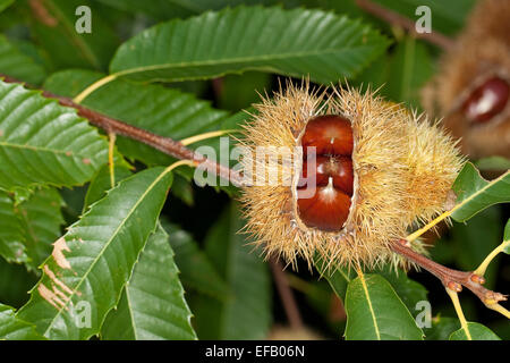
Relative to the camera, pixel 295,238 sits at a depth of 0.269 m.
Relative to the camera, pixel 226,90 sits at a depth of 0.454 m.
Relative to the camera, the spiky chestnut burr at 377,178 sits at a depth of 0.260 m.
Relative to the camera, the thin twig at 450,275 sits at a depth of 0.263 m.
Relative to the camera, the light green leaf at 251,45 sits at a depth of 0.354 m.
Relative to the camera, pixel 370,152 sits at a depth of 0.260 m.
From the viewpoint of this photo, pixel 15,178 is 0.288 m away.
